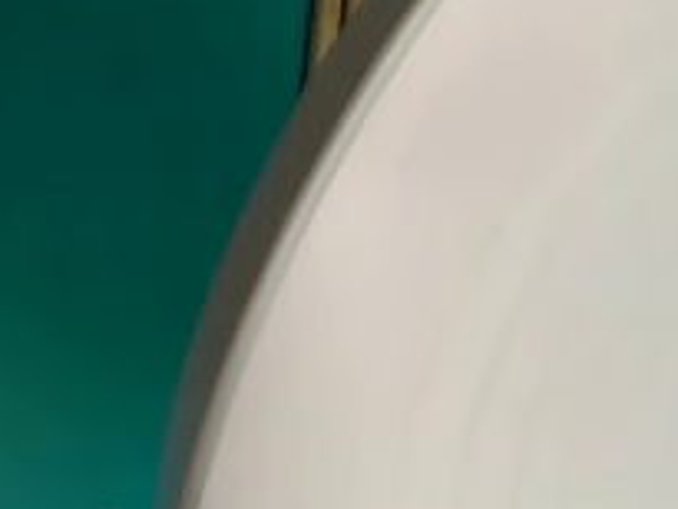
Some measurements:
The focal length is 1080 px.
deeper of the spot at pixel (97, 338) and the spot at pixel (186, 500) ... The spot at pixel (97, 338)
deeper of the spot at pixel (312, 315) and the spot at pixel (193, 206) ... The spot at pixel (193, 206)
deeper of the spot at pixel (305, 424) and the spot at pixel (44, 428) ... The spot at pixel (44, 428)
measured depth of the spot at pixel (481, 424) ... 4.7 inches
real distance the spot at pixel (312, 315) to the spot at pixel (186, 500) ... 0.9 inches
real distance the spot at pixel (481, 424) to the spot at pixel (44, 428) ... 8.1 inches
